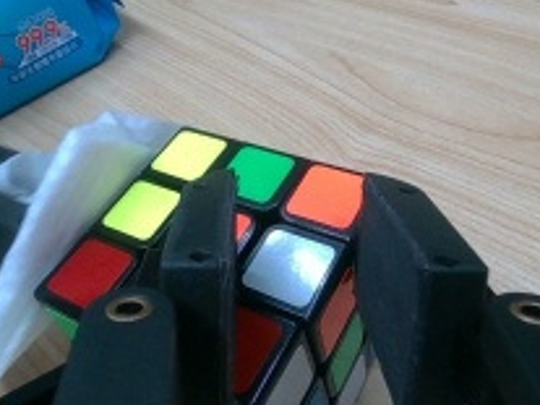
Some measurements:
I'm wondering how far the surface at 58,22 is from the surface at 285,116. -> 11.8 cm
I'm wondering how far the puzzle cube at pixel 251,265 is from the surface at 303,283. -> 0.9 cm
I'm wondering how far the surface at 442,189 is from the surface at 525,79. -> 6.4 cm
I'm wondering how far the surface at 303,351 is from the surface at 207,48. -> 21.4 cm
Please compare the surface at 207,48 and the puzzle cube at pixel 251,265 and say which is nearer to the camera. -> The puzzle cube at pixel 251,265
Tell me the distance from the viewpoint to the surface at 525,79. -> 21.6 cm
